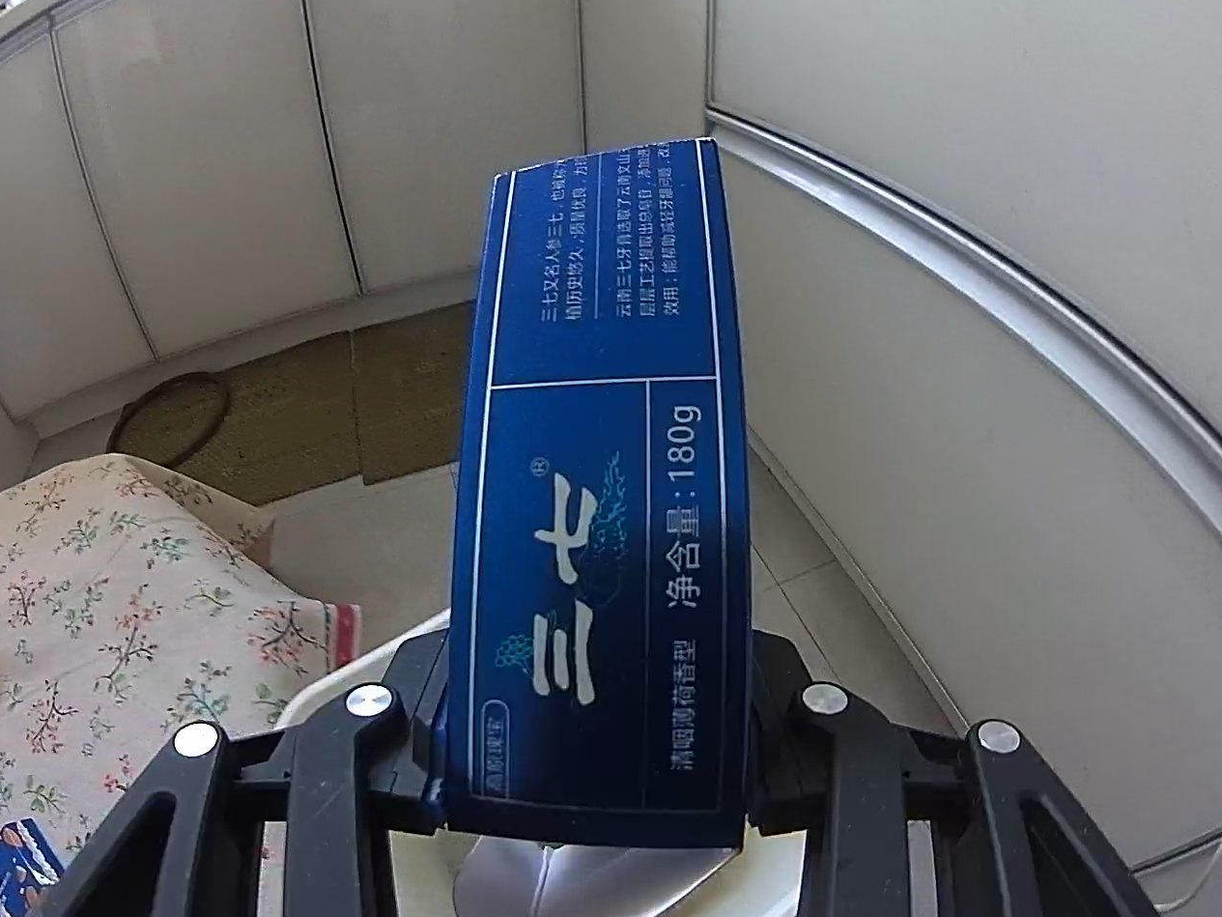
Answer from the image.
### Before I do anything, I need to know how wide the tall blue carton is.
(A) 0.06 metres
(B) 0.04 metres
(C) 0.02 metres
(D) 0.03 metres
B

### Estimate the distance between the camera and the tall blue carton.
(A) 0.03 metres
(B) 0.07 metres
(C) 0.05 metres
(D) 0.11 metres
B

